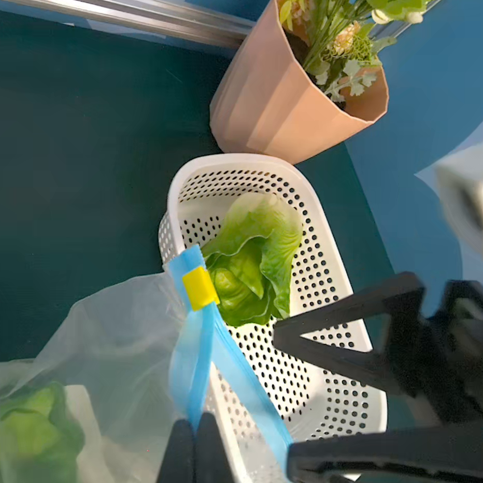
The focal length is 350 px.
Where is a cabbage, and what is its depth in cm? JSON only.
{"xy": [249, 254], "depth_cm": 36.5}
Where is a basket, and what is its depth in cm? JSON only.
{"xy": [325, 405], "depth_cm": 46.1}
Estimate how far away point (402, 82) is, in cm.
63.4
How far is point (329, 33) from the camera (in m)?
0.397
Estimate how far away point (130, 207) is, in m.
0.420
